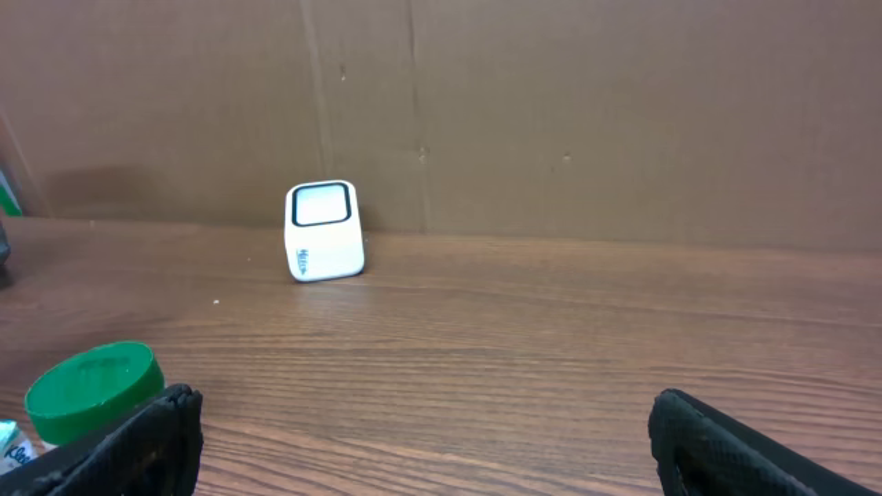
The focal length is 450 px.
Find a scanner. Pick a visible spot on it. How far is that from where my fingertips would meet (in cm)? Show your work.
Where the fingertips would meet: pixel (435, 410), depth ≈ 9.5 cm
Scanner: pixel (325, 230), depth ≈ 52.8 cm
Forward = object depth − fingertip depth = 52.8 − 9.5 = 43.3 cm
Right of the fingertips ≈ -13.1 cm
Down from the fingertips ≈ -5.3 cm
Distance = √(forward² + right² + down²) = √(43.3² + (-13.1)² + (-5.3)²) = 45.5 cm
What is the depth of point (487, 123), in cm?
57.6
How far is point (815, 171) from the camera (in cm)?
50.8
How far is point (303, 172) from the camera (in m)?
0.672
